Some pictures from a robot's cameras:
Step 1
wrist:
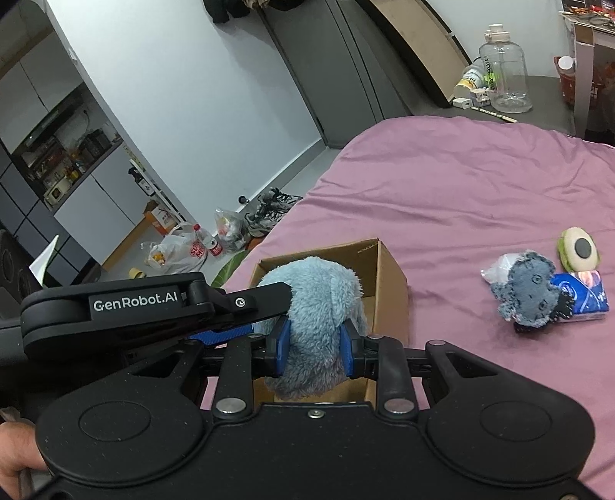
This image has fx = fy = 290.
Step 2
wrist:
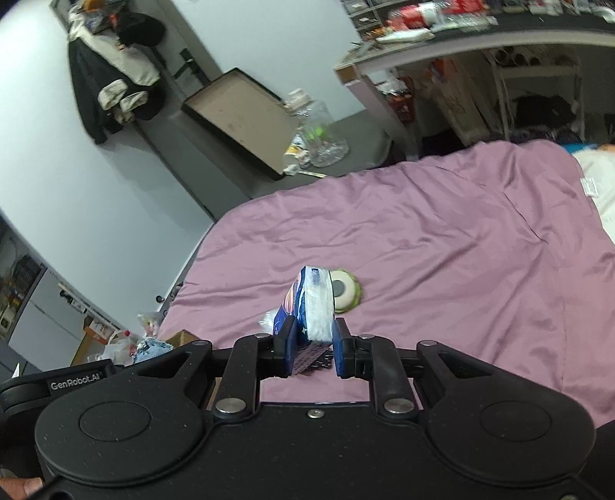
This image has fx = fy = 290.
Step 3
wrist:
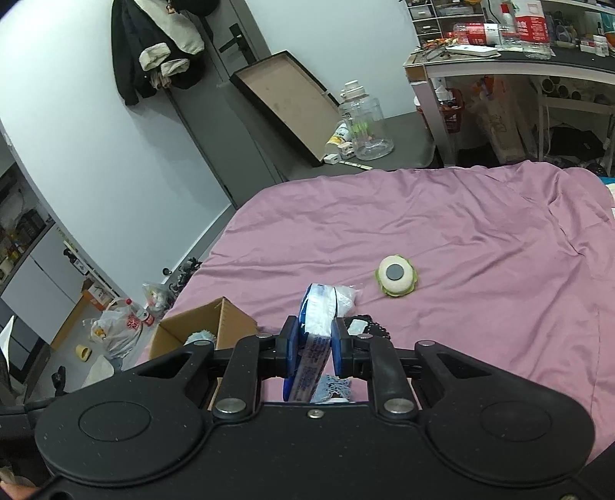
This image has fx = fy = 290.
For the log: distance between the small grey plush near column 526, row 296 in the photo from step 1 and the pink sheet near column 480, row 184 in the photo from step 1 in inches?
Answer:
around 9.8 inches
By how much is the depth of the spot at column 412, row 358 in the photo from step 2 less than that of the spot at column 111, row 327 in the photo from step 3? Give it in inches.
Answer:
43.8 inches
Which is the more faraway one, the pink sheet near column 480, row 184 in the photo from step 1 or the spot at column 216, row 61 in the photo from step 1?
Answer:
the spot at column 216, row 61 in the photo from step 1
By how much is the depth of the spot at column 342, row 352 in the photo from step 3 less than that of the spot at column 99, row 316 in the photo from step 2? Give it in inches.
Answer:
50.7 inches
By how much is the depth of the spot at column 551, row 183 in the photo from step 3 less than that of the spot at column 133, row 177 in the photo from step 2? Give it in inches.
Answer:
39.9 inches
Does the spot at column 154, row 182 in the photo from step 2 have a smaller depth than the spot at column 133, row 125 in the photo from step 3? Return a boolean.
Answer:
false
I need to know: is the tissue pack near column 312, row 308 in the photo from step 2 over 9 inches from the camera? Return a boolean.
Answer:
false
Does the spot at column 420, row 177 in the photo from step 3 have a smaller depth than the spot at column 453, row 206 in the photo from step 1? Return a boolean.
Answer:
false
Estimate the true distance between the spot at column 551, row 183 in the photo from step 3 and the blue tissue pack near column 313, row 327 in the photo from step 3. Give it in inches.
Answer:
around 20.7 inches
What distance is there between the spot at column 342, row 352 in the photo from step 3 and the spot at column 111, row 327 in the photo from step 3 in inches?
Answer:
around 62.7 inches
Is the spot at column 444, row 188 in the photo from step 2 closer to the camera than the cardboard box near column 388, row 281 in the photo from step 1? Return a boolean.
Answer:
false
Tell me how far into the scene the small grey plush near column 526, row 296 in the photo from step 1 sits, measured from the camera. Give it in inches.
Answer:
around 7.7 inches
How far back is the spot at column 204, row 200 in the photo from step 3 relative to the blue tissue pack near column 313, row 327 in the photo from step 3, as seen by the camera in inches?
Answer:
around 62.4 inches
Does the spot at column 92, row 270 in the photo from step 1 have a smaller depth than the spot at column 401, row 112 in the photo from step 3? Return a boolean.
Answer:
false
